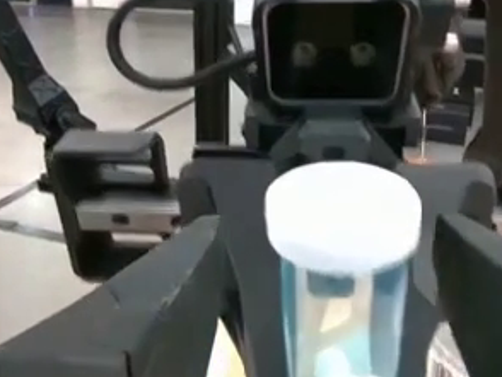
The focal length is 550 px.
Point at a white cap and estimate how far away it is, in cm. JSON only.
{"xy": [342, 205], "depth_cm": 9.3}
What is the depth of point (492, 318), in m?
0.082
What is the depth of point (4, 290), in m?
1.950
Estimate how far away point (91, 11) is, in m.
5.521
